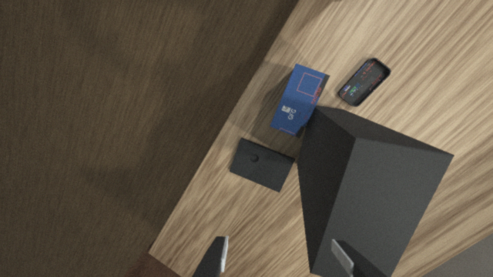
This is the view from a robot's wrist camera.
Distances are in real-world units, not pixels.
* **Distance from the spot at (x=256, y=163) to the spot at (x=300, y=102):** 0.180 metres
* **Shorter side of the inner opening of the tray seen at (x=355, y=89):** 0.042 metres
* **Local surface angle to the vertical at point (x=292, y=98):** 90 deg
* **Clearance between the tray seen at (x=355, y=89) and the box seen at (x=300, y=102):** 0.041 metres
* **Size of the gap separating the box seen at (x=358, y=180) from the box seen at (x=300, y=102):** 0.005 metres
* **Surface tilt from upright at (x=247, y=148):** 90 deg
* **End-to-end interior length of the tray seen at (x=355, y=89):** 0.079 metres
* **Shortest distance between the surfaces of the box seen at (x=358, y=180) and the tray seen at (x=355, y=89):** 0.013 metres
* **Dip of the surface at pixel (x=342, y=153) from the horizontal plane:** 90 deg
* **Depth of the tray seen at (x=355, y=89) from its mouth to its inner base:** 0.010 metres
